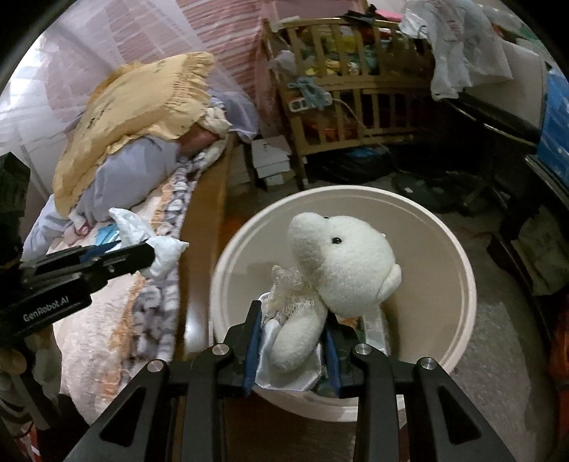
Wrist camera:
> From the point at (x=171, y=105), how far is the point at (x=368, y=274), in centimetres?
Around 49.1 centimetres.
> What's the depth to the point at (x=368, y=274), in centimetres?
About 8.8 centimetres.
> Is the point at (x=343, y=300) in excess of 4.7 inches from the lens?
No.
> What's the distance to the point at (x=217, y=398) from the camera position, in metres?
About 0.054 metres.
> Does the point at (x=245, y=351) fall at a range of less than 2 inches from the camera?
No.
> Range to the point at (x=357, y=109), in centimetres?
I'd say 77.3 centimetres.
